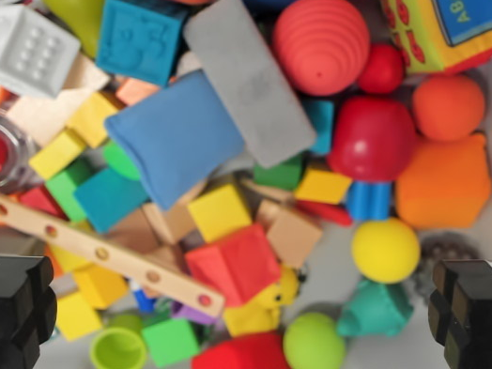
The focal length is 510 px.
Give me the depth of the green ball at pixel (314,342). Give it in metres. The green ball at pixel (314,342) sits about 0.45m away.
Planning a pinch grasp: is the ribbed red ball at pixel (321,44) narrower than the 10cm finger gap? Yep.
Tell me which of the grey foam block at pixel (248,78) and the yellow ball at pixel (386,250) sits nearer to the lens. The grey foam block is in front.
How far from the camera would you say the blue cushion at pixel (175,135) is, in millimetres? That's 373mm.
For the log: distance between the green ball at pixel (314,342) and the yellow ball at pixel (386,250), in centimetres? Best guess: 11cm.
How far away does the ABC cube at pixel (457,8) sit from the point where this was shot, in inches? Roughly 14in.
